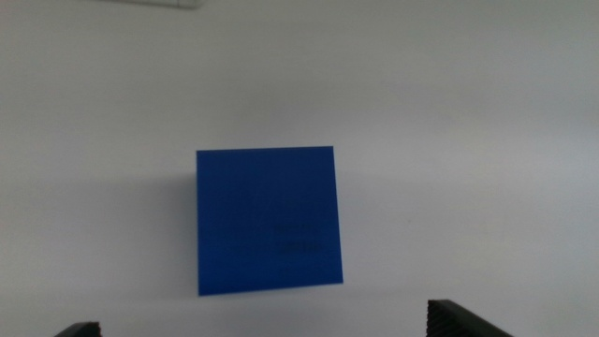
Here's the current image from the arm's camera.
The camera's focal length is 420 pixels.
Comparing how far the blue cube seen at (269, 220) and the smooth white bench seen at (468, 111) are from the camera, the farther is the smooth white bench.
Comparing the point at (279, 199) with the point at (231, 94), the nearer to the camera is the point at (279, 199).
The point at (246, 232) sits 5.8 inches from the camera.
